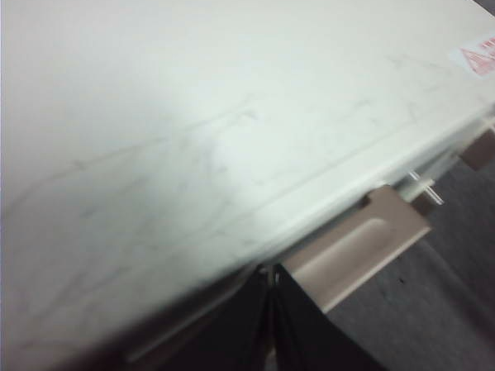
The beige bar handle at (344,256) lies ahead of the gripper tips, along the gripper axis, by 0.7cm.
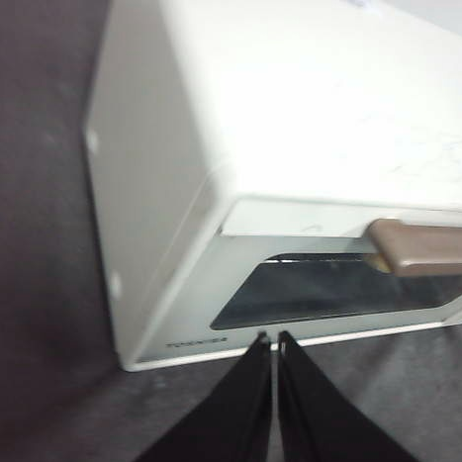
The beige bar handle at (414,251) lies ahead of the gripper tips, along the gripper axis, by 7.5cm.
